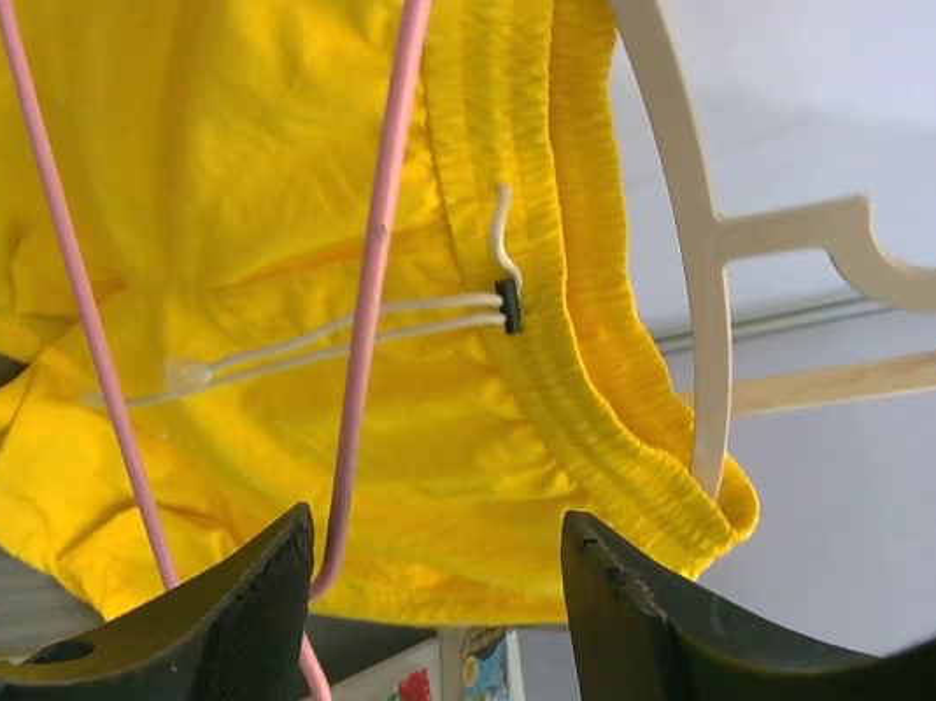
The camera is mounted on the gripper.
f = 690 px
**Question:** Could you estimate how far the cloth at (214, 127) is from the fingertips of the gripper?
**Answer:** Approximately 22.7 cm.

